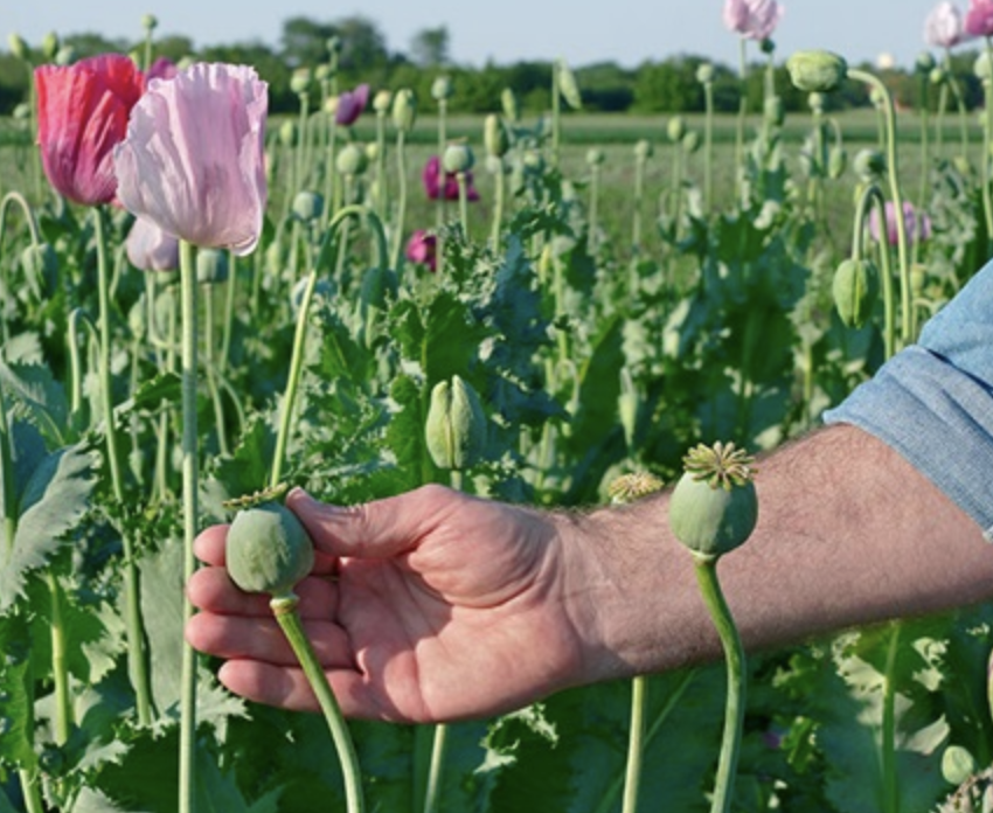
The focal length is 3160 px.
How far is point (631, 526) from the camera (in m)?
1.455
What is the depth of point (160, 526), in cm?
170.1
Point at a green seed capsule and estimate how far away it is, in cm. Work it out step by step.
Position in the image: (268, 549)
Opposite edges: (259, 505), (277, 595)
Size in pixels = sqrt((277 - 259)^2 + (595 - 505)^2) = 92 px
Real size: about 3.5 cm
Depth = focal length * real size / size in pixels = 3160 * 3.5 / 92 = 120.2 cm
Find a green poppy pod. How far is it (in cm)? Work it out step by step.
Position in the image: (855, 291)
Opposite edges: (853, 326), (858, 259)
Size in pixels = sqrt((858 - 853)^2 + (326 - 259)^2) = 67 px
Real size: about 3.9 cm
Depth = focal length * real size / size in pixels = 3160 * 3.9 / 67 = 183.9 cm
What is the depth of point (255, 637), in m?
1.402
